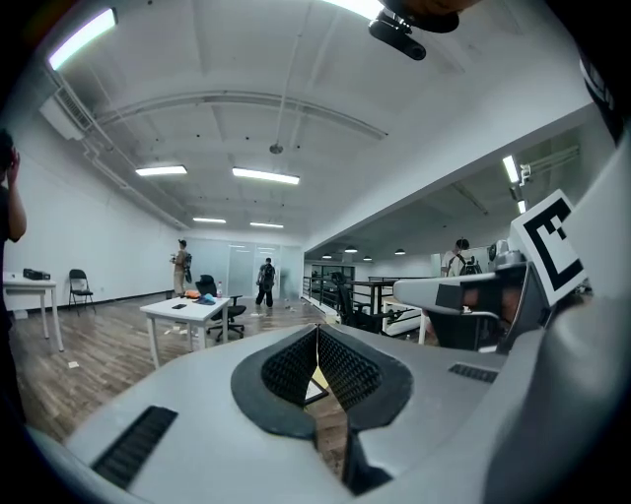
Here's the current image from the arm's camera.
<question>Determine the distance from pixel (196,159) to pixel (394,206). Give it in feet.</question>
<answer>14.6 feet</answer>
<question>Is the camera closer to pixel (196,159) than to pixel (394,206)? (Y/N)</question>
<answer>N</answer>
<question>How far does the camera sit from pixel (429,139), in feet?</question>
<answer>4.3 feet</answer>
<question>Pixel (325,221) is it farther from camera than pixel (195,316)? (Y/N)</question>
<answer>Y</answer>
